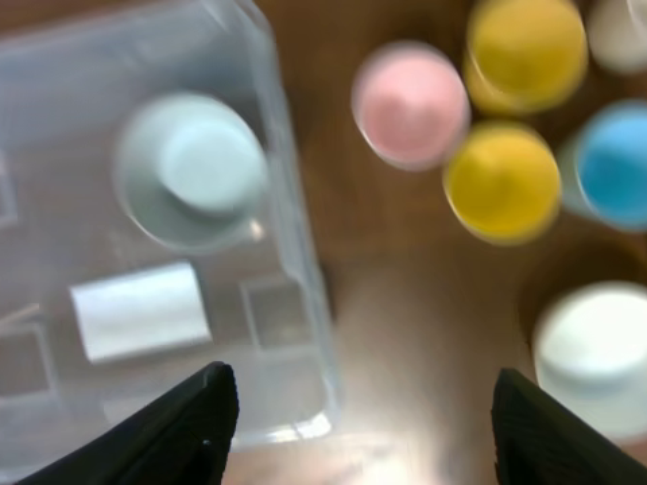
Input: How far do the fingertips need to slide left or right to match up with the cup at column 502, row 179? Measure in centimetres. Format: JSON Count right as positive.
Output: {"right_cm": 10.7}
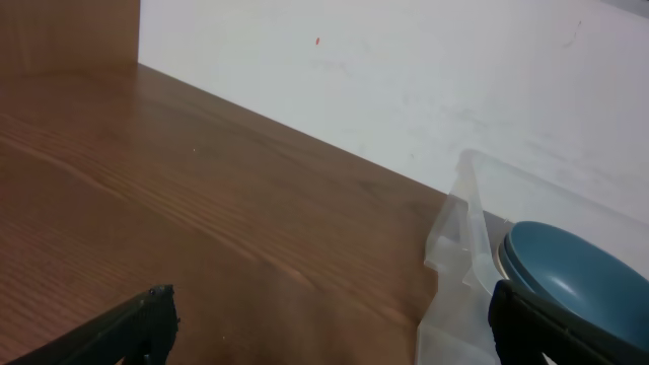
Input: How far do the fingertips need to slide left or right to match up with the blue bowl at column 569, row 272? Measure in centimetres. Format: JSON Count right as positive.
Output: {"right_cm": 27.9}
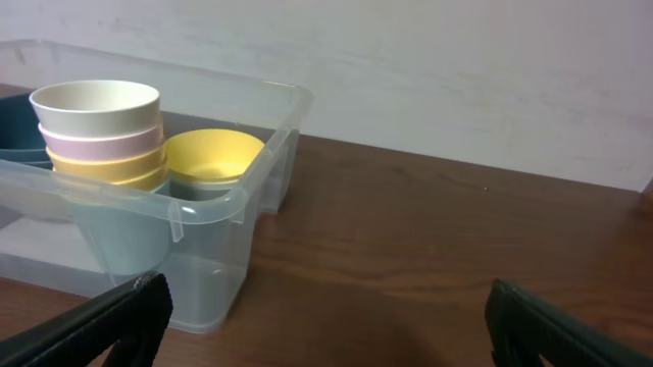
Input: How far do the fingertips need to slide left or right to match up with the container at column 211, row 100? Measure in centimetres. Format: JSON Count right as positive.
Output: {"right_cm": -14.8}
